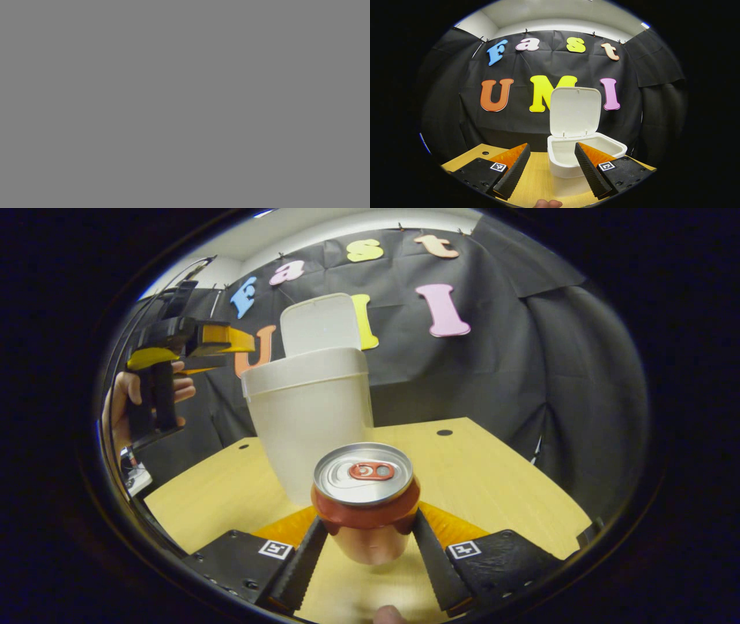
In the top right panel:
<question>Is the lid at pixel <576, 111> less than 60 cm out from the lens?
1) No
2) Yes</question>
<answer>2</answer>
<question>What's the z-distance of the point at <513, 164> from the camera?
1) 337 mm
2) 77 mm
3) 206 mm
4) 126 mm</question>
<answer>2</answer>
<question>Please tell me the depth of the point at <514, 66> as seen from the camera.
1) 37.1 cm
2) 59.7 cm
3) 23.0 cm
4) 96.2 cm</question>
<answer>2</answer>
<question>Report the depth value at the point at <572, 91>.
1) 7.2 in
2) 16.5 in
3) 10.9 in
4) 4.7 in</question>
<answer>3</answer>
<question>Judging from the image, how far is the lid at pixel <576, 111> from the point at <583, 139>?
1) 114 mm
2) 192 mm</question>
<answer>1</answer>
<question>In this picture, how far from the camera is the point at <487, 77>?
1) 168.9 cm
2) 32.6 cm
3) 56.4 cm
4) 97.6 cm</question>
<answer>3</answer>
